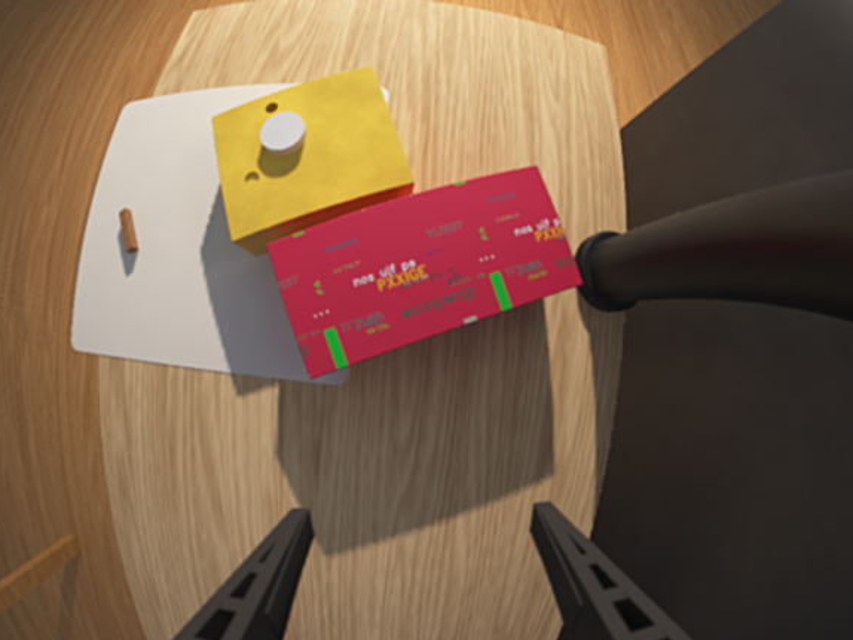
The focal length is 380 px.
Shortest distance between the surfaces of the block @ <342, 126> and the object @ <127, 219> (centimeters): 13.8 cm
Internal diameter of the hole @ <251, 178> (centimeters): 1.4 cm
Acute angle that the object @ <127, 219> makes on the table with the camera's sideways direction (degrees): 68 degrees
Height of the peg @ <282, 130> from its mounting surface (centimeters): 1.1 cm
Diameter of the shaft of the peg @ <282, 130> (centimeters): 4.0 cm
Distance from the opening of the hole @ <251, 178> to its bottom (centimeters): 0.3 cm
